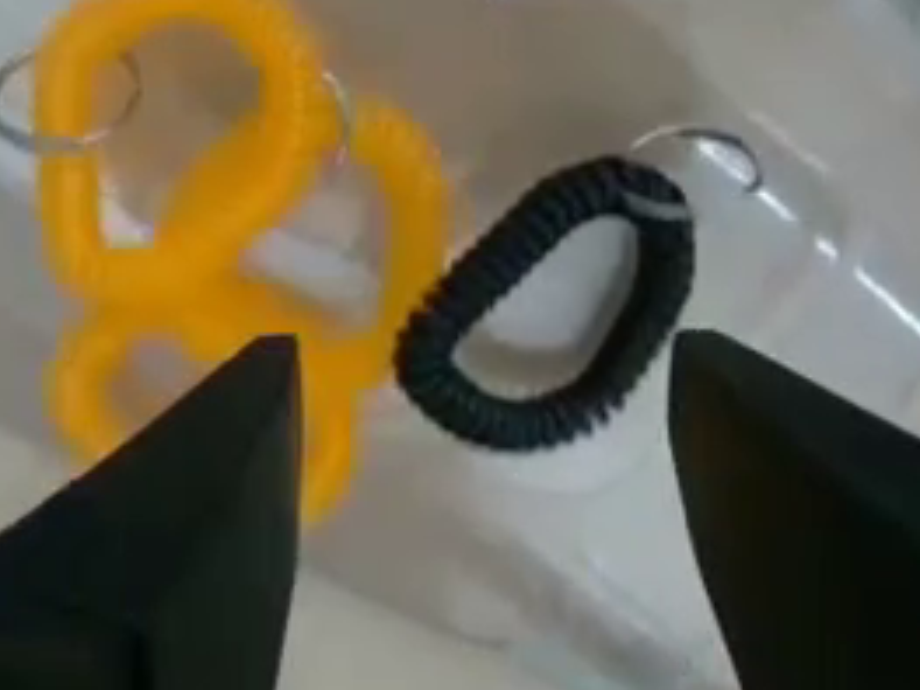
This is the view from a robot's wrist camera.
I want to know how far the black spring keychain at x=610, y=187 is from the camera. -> roughly 20.6 centimeters
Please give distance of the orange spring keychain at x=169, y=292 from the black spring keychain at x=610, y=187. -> roughly 8.2 centimeters
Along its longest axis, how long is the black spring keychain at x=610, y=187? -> roughly 6.1 centimeters
